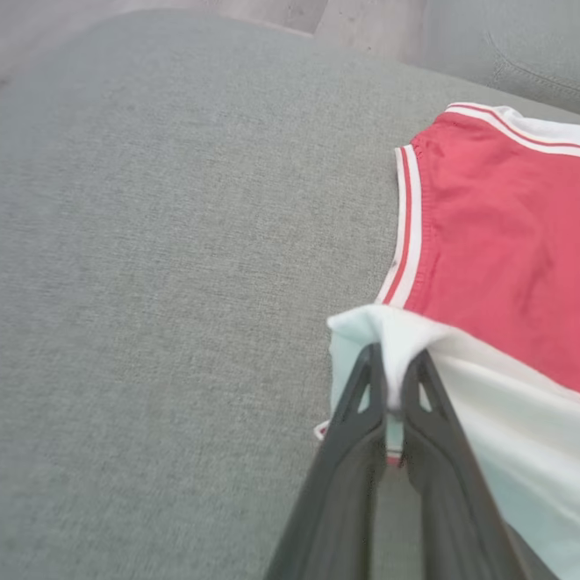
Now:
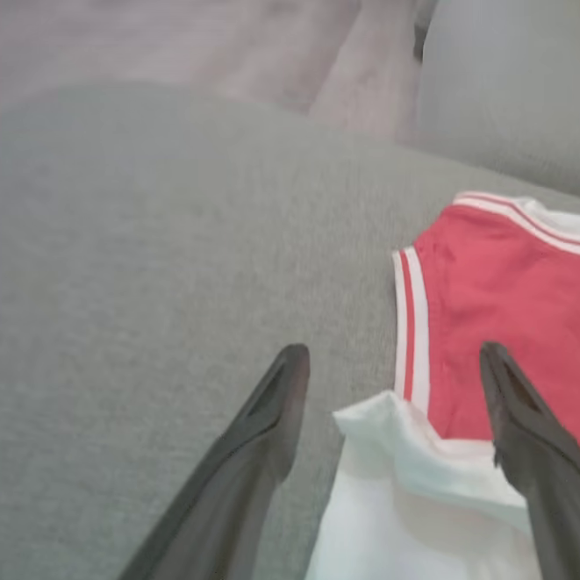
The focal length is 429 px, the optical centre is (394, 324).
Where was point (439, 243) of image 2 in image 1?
[431, 141]
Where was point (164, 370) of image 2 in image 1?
[241, 227]
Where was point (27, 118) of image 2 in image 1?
[97, 46]
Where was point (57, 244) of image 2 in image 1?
[150, 145]
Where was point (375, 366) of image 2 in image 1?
[383, 228]
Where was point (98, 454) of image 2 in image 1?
[208, 274]
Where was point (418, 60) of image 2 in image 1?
out of view
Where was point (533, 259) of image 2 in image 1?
[506, 155]
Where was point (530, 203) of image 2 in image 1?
[508, 111]
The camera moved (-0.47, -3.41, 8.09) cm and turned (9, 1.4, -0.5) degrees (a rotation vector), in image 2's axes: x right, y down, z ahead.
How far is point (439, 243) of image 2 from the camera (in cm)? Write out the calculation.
Match in image 1: (431, 141)
Lens distortion: small
Without the rotation = (431, 141) rotated by (-9, -1.4, 0.5) degrees = (420, 217)
Parallax in y = 217 − 243 = -26 px
Pixels from centre = 217 − 324 = -107 px
Depth = (focal length × move down − pixels from centre × move ahead) / parallax = (429 × (-3.41) − (-107) × 8.09) / (-26) = (-1462.89 − (-865.63)) / (-26) = -597.26 / (-26) = 23.0 cm
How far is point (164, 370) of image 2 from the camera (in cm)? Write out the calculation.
Match in image 1: (241, 227)
Lens distortion: small
Without the rotation = (241, 227) rotated by (-9, -1.4, 0.5) degrees = (233, 294)
Parallax in y = 294 − 370 = -76 px
Pixels from centre = 294 − 324 = -30 px
Depth = (focal length × move down − pixels from centre × move ahead) / parallax = (429 × (-3.41) − (-30) × 8.09) / (-76) = (-1462.89 − (-242.7)) / (-76) = -1220.19 / (-76) = 16.1 cm
